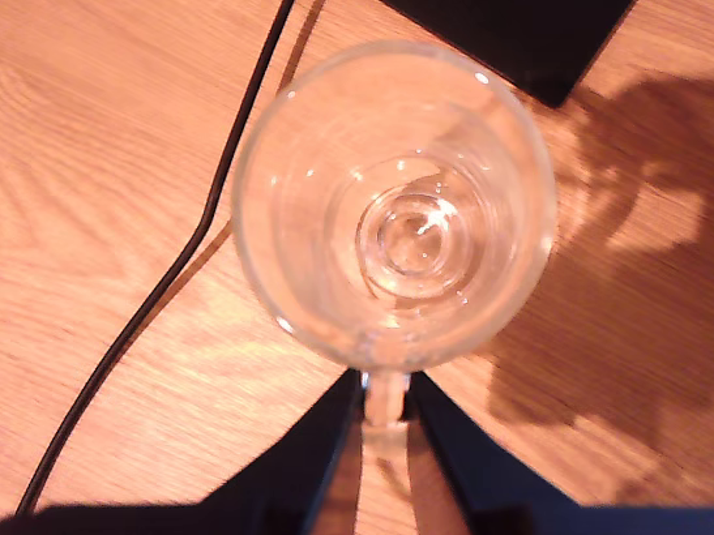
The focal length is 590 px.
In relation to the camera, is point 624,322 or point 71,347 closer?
point 624,322

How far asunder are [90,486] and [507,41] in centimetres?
23.9

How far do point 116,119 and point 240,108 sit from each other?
5.4cm

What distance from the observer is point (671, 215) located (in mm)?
215

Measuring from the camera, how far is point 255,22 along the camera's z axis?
238 millimetres

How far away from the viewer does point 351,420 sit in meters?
0.10

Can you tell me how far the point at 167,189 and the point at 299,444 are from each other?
0.17 m

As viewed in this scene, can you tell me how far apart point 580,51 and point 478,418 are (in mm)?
142

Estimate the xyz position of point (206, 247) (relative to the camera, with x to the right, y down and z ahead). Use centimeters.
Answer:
(-6.0, -0.8, 24.0)

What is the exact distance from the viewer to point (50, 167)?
0.25 meters

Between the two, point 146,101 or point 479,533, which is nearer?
point 479,533

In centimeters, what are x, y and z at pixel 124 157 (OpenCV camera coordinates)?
(-9.5, -4.5, 24.5)

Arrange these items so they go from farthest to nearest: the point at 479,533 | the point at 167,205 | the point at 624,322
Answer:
the point at 167,205 > the point at 624,322 > the point at 479,533

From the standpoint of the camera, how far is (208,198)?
0.772 feet

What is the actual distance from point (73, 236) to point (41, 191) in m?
0.02

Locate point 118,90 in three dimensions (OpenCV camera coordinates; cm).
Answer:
(-9.8, -7.3, 24.6)

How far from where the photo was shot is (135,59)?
245 millimetres

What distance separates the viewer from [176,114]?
9.53 inches

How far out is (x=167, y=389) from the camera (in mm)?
241

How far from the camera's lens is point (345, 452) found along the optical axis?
0.10m

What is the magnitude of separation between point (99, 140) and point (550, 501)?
0.23 m

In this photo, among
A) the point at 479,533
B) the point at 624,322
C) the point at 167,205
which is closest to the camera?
the point at 479,533
